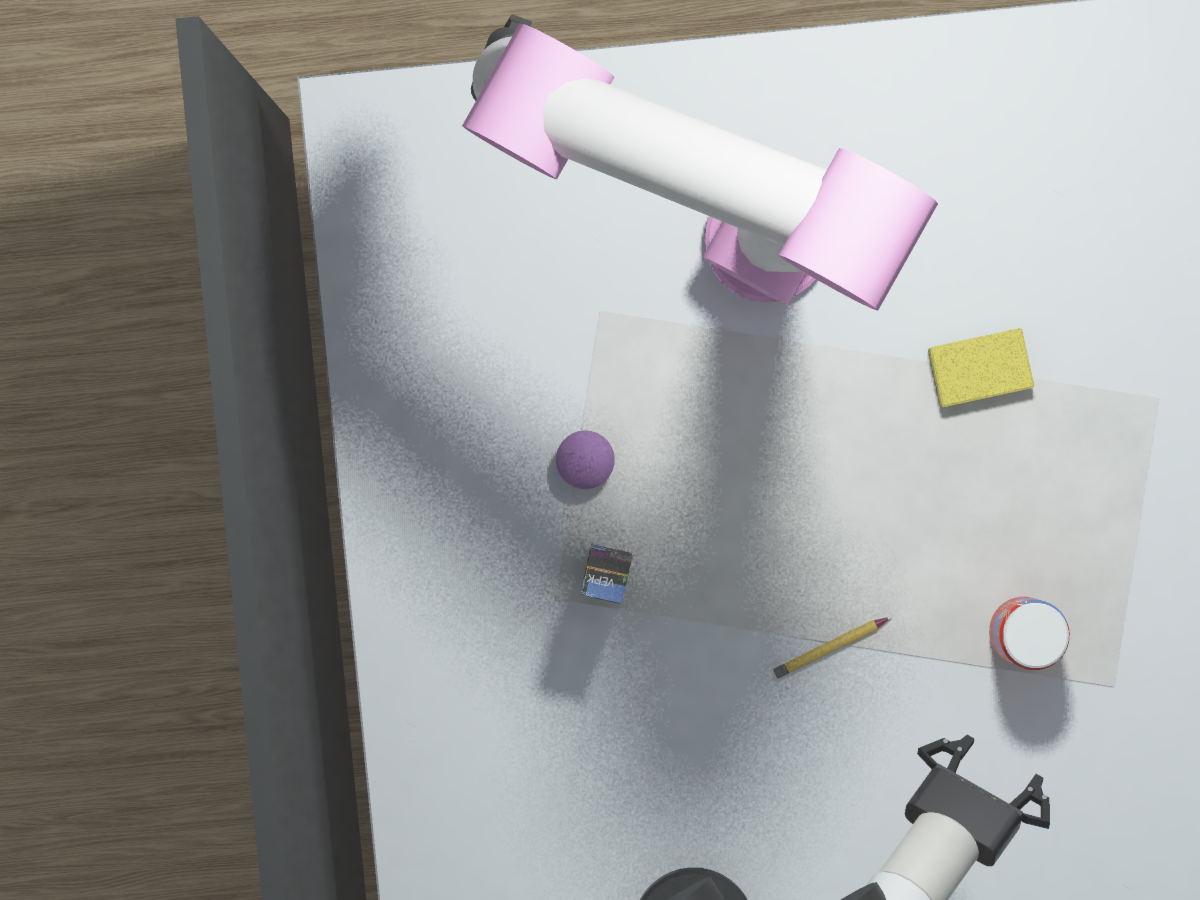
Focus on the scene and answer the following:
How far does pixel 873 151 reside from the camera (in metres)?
4.79

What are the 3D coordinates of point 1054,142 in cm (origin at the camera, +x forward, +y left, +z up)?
(478.9, -43.9, 29.7)

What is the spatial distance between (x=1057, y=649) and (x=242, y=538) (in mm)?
856

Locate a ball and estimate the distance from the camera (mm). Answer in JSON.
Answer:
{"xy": [585, 459], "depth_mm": 4729}

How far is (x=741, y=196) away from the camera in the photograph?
4.04 meters

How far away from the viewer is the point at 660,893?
475.1cm

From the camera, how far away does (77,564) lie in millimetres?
5431

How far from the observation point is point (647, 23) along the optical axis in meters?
5.43

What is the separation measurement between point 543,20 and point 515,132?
1.30 metres

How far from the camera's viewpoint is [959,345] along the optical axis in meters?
4.75

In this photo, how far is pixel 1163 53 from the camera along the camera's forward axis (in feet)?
15.71

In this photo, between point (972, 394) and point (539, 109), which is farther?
point (972, 394)

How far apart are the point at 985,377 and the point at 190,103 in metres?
0.93

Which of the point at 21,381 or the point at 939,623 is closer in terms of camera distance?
the point at 939,623

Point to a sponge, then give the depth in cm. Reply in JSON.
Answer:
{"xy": [981, 367], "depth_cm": 475.2}

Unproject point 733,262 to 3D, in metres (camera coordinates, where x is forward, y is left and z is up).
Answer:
(4.647, -0.125, 0.176)

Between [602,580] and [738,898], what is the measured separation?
0.37 m

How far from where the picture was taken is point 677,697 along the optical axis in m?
4.79
